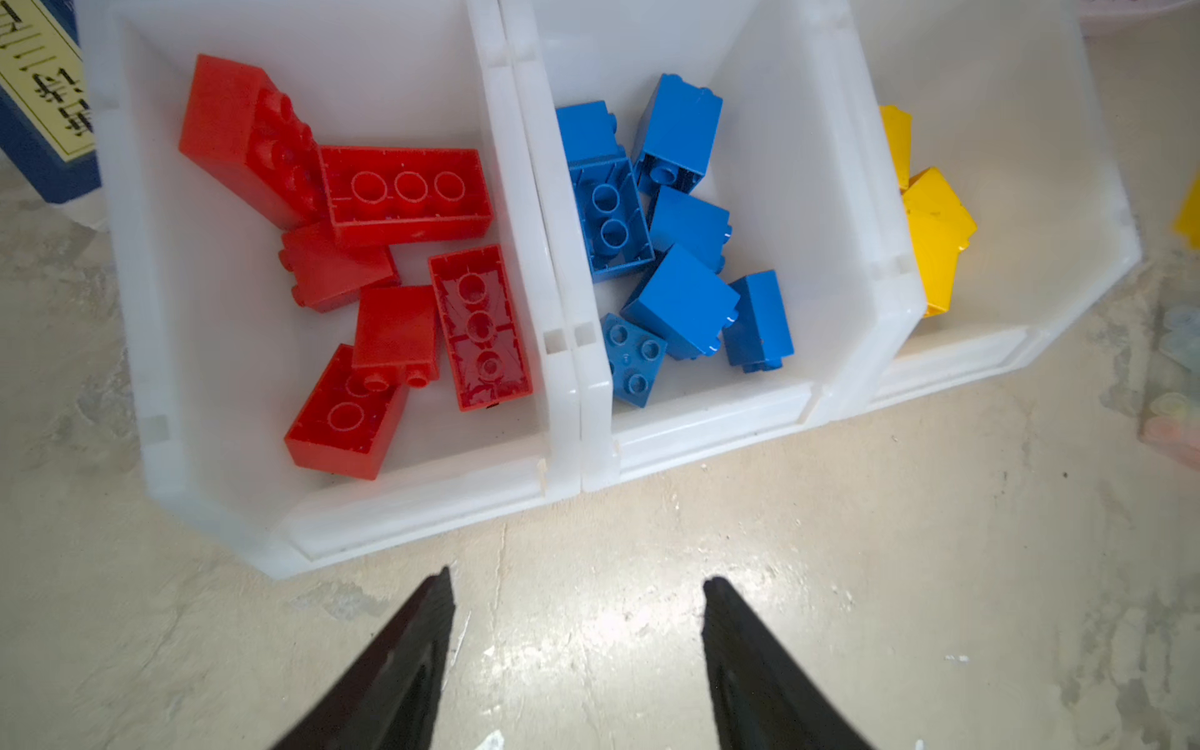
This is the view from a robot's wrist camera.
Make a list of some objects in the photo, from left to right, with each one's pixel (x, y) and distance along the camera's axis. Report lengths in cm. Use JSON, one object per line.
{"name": "white plastic bin", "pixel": [223, 359], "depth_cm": 13.5}
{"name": "red toy brick", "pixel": [238, 127], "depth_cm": 13.5}
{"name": "red toy brick", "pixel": [329, 275], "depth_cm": 17.9}
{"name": "red toy brick", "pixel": [344, 427], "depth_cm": 16.6}
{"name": "red toy brick", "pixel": [375, 195], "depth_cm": 17.3}
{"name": "red toy brick", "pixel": [395, 337], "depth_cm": 17.3}
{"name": "red toy brick", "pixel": [471, 287], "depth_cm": 18.7}
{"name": "blue toy brick", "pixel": [587, 130], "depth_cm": 20.1}
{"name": "blue toy brick", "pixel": [613, 222], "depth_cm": 19.5}
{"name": "blue toy brick", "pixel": [635, 354], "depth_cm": 19.4}
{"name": "blue toy brick", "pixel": [676, 131], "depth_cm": 19.3}
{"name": "blue toy brick", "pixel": [682, 302], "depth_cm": 18.8}
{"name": "blue toy brick", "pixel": [704, 228], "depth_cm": 20.8}
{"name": "blue toy brick", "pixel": [759, 339], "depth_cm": 19.2}
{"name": "white plastic bin", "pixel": [801, 163], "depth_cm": 17.1}
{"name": "yellow toy brick", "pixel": [897, 124], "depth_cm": 20.7}
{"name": "yellow toy brick", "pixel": [929, 192], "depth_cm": 21.0}
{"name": "yellow toy brick", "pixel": [937, 250], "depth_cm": 20.5}
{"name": "white plastic bin", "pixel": [999, 95], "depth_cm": 20.8}

